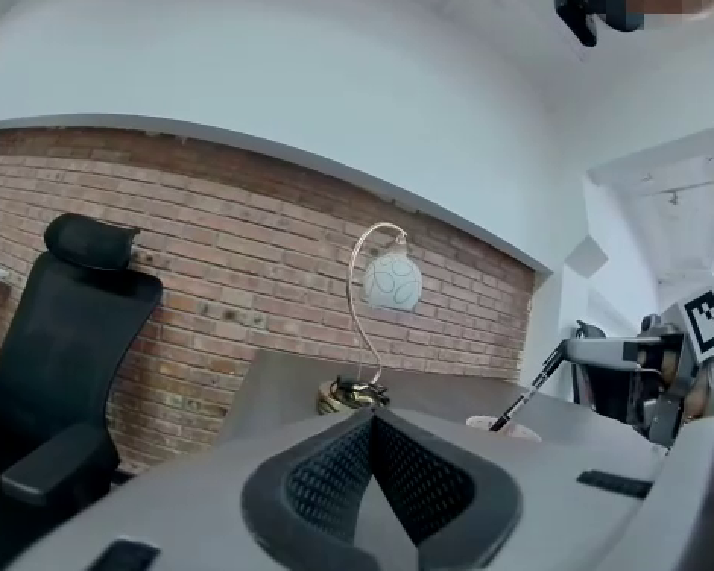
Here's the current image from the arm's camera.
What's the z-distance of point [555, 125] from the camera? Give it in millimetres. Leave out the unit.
1252
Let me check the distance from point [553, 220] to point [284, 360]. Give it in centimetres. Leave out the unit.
163.1
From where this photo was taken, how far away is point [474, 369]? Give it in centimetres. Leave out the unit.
102.8
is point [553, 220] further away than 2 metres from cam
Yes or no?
no
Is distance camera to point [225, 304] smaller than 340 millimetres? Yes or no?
no
